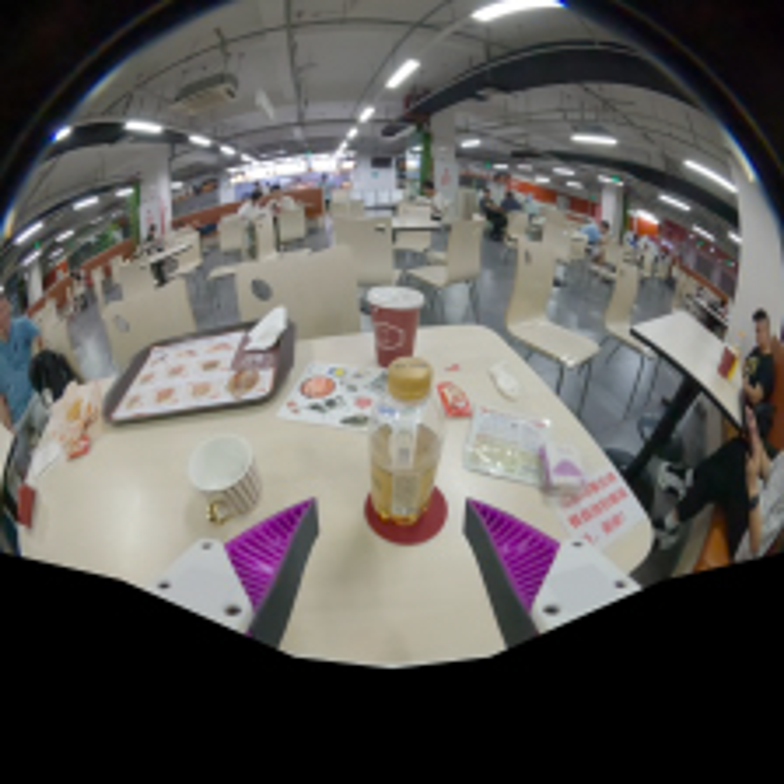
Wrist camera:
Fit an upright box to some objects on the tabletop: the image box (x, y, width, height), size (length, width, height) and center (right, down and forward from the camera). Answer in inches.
1. white striped mug: [189, 434, 73, 88]; [3.5, 3.3, 2.3]; [-7.3, 4.0, 11.8] in

